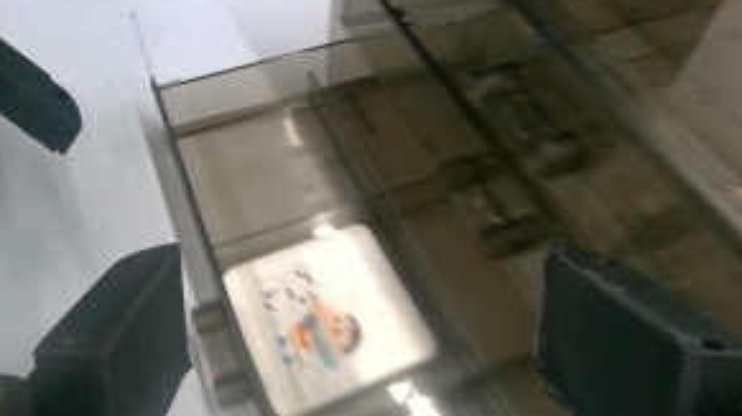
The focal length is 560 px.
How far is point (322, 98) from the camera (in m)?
0.25
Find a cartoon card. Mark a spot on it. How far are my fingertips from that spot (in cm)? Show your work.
Where the fingertips would meet: at (356, 281), depth ≈ 11.2 cm
Cartoon card: at (335, 330), depth ≈ 19.1 cm
Ahead = object depth - fingertip depth = 19.1 - 11.2 = 7.9 cm
Right of the fingertips ≈ -0.1 cm
Down from the fingertips ≈ 2.1 cm
Straight-line distance = √(ahead² + right² + down²) = √(7.9² + (-0.1)² + 2.1²) = 8.2 cm
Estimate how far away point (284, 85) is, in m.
0.24
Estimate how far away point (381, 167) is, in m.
0.23
